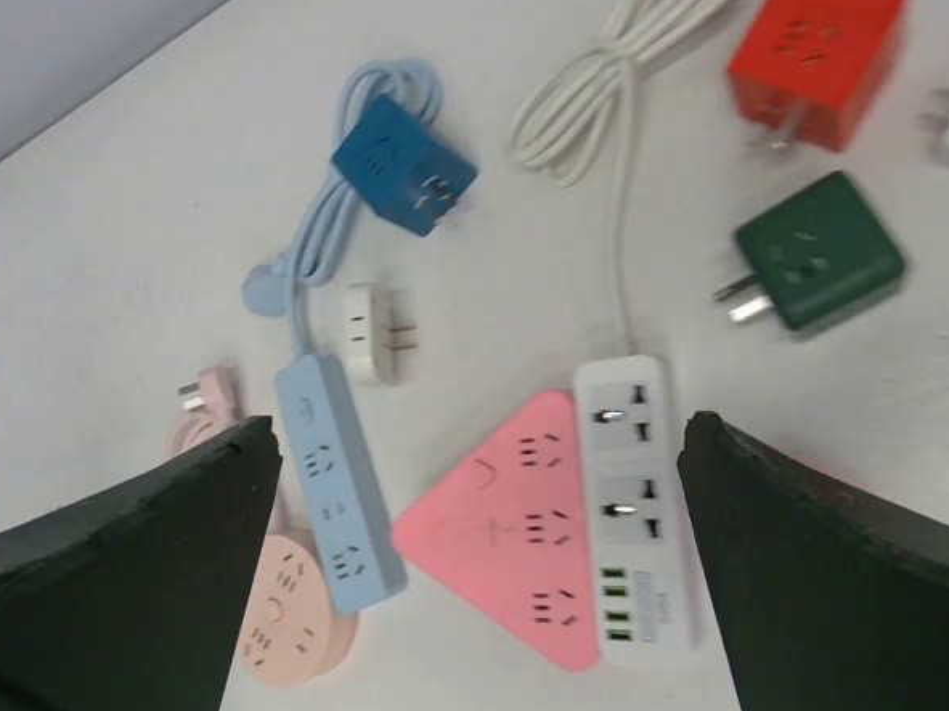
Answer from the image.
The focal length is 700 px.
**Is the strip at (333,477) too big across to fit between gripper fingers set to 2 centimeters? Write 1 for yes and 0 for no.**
1

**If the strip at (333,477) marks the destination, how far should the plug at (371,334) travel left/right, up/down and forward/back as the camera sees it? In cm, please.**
2.5 centimeters left, 9.3 centimeters down, 0.2 centimeters back

